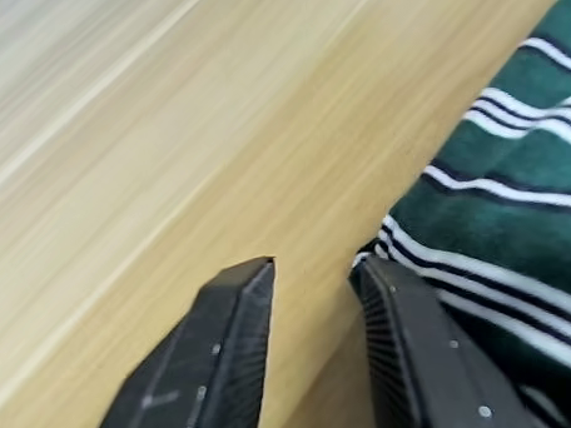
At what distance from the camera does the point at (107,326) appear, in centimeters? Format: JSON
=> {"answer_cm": 13.7}
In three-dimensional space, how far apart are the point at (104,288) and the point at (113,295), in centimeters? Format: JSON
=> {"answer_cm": 0.6}
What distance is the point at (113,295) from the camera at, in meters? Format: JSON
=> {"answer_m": 0.143}
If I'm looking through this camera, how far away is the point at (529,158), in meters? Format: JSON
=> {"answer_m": 0.088}
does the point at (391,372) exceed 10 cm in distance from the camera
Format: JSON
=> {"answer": false}
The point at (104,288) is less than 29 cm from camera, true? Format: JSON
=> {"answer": true}
